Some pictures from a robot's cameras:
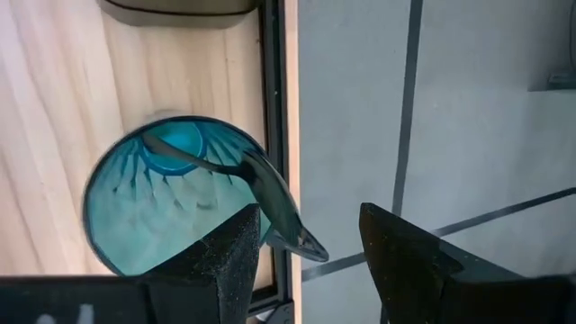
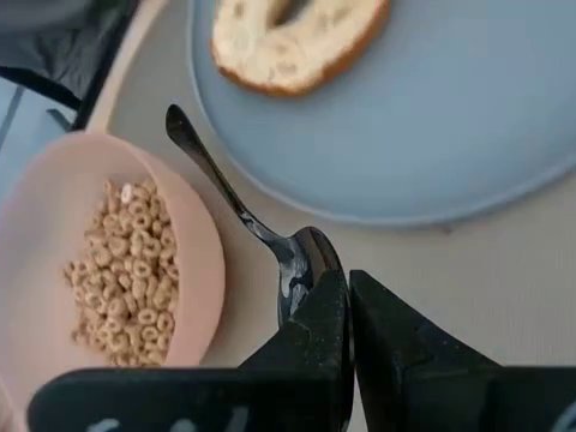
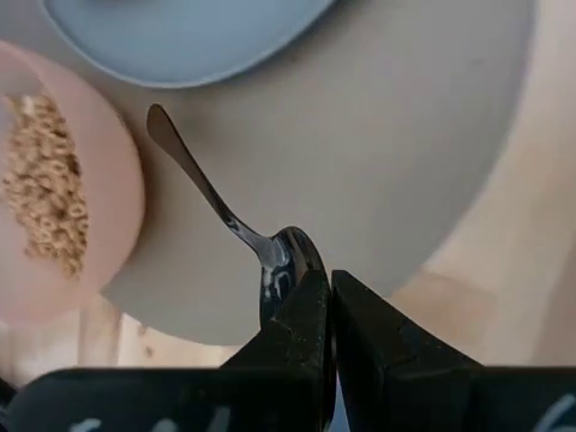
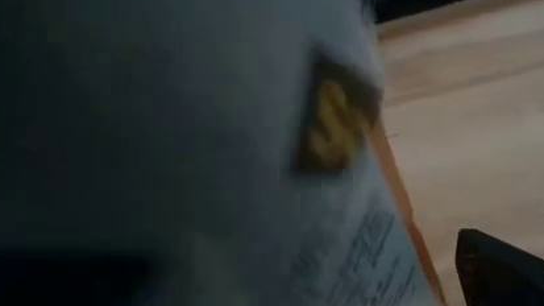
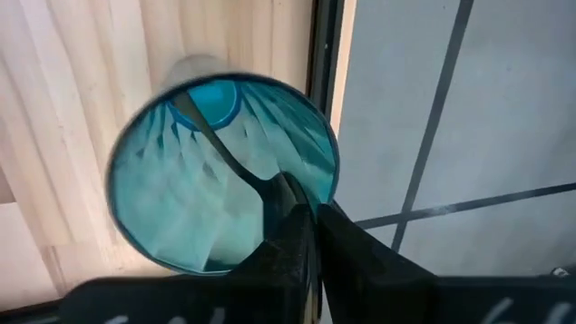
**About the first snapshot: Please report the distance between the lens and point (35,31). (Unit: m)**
0.220 m.

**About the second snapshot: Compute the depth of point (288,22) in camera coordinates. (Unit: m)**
0.231 m.

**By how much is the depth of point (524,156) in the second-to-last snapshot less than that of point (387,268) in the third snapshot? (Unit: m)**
0.031 m.

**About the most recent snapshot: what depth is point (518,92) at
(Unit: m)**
1.617 m.

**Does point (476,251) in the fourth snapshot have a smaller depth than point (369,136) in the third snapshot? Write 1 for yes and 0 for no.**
1

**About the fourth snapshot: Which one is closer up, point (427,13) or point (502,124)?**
Point (502,124).

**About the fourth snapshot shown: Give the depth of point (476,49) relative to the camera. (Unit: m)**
0.225 m.

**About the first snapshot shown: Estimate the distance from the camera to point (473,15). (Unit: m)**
1.528 m.

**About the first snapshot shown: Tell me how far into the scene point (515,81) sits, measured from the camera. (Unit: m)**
1.809 m.

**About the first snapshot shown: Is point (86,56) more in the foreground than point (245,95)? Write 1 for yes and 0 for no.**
1

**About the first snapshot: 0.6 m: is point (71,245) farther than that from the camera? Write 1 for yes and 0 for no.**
0

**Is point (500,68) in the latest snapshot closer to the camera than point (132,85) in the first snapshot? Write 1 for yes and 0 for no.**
0

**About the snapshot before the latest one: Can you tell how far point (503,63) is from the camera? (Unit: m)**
0.215 m.

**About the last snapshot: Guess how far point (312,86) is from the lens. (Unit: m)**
0.268 m.

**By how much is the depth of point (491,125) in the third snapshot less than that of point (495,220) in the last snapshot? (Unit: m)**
1.911 m.

